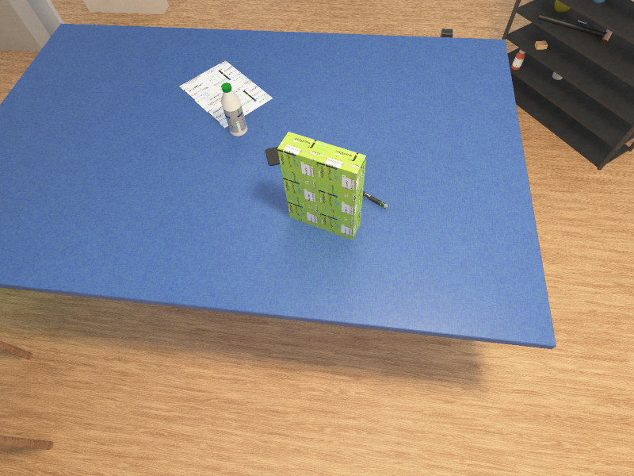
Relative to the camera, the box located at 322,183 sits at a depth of 0.96 metres.
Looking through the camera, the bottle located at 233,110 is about 1.26 metres away.
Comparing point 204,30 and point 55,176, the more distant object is point 204,30.
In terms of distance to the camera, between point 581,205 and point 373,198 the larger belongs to point 581,205.
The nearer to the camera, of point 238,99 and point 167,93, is point 238,99.
